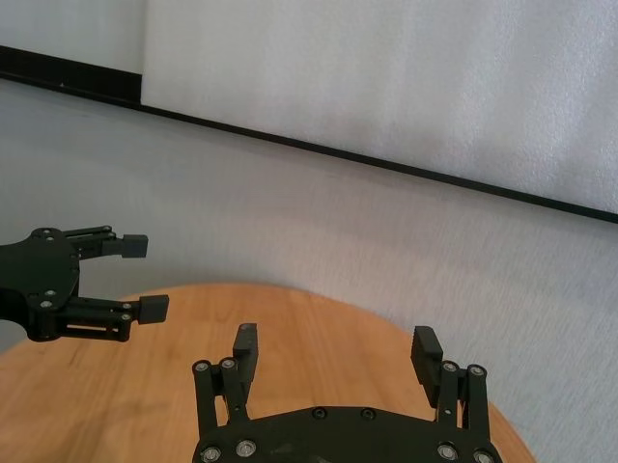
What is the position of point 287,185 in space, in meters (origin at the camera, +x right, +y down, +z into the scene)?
(-0.034, -0.076, 0.606)

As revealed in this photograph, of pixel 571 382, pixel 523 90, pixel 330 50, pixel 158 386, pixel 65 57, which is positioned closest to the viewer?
pixel 158 386

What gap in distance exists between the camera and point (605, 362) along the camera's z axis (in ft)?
1.738

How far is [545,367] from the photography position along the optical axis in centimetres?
56.0

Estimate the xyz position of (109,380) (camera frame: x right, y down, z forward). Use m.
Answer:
(-0.214, 0.158, 0.406)

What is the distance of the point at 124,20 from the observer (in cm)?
59.6

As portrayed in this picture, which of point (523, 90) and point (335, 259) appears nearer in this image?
point (523, 90)

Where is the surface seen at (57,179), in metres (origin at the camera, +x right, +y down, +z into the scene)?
(-0.505, -0.108, 0.758)

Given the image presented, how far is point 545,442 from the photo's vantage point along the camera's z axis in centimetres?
59.5

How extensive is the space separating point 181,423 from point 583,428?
585 millimetres

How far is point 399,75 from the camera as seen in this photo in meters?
0.484

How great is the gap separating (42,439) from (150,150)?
18.55 inches

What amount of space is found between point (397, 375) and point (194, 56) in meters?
0.529

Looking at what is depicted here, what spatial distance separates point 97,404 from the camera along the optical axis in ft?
1.234

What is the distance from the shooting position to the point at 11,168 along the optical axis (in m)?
0.788

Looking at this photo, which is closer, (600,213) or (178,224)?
(600,213)

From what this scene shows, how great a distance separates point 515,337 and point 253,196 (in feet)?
1.503

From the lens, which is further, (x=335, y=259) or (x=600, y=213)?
(x=335, y=259)

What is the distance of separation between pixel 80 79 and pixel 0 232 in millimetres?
460

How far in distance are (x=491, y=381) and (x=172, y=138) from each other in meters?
0.656

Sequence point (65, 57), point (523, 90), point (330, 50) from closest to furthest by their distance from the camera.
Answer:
point (523, 90) < point (330, 50) < point (65, 57)

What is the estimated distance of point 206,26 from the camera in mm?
537

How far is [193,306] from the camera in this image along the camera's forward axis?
0.557m
